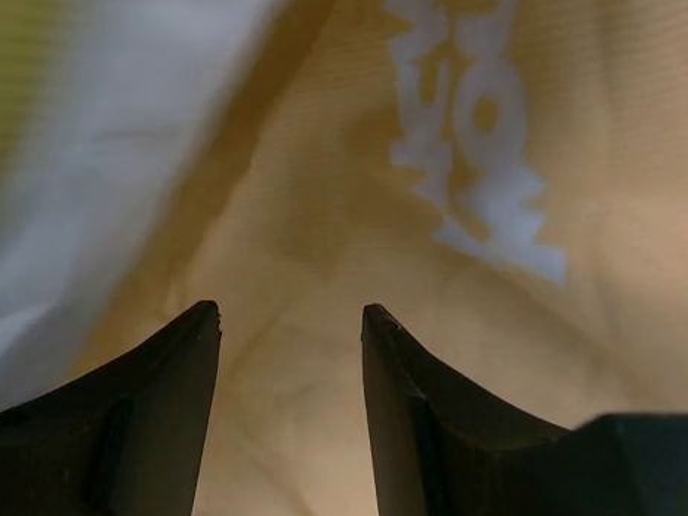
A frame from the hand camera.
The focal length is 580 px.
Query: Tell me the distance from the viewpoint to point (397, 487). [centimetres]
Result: 9.2
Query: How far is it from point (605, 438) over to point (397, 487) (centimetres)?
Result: 6.2
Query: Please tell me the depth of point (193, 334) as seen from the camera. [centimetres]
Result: 11.9
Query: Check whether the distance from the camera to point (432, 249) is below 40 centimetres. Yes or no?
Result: yes
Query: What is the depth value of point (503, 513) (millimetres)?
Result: 52
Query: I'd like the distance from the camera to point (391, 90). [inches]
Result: 7.0
